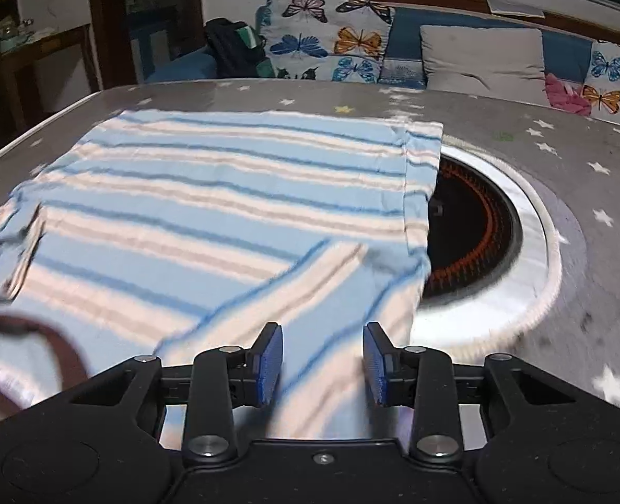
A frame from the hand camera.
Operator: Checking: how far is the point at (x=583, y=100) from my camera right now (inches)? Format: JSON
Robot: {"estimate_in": 55.2}
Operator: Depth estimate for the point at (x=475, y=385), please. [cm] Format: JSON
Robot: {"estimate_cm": 8.9}
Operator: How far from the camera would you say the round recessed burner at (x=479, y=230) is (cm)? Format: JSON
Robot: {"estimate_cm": 27.8}
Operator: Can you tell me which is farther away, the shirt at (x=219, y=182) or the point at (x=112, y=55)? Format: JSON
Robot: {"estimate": "point at (x=112, y=55)"}
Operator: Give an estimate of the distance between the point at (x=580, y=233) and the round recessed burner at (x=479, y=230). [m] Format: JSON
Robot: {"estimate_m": 0.092}
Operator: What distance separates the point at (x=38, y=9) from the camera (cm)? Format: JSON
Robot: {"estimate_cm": 196.9}
